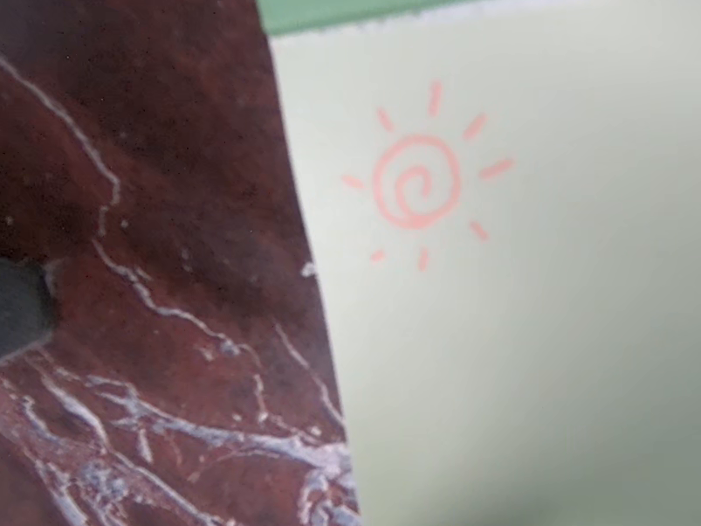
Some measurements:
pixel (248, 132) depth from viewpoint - 100 mm
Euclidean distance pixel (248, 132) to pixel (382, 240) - 34 mm
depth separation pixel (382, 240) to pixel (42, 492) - 75 mm
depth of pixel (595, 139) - 63 mm
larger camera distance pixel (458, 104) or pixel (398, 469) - pixel (398, 469)
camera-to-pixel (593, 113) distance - 62 mm
